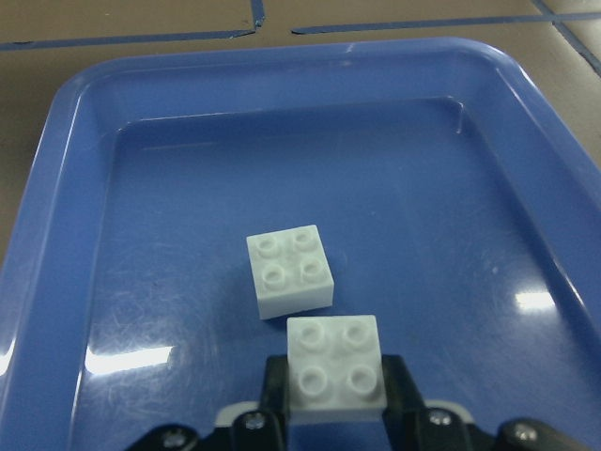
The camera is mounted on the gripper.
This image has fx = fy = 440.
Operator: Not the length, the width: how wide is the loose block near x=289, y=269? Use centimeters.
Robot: 3.2
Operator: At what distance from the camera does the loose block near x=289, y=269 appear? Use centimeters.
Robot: 18.2
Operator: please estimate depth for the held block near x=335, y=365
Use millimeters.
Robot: 145
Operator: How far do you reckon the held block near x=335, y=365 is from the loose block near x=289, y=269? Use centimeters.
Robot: 4.9
